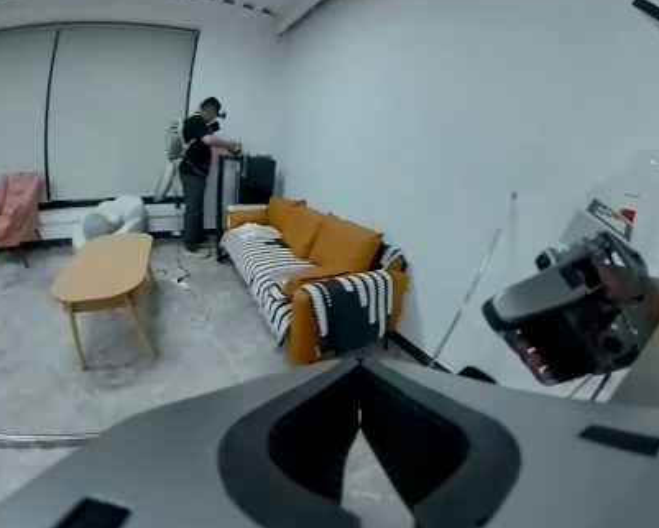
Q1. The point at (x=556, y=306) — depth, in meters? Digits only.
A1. 0.137

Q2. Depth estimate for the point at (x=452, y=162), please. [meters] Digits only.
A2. 1.085

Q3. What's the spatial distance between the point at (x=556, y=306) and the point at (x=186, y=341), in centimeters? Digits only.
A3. 168.3

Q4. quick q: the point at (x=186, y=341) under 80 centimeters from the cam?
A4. No.

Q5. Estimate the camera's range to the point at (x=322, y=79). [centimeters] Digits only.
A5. 188.0

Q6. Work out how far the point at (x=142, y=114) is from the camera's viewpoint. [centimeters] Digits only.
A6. 227.4

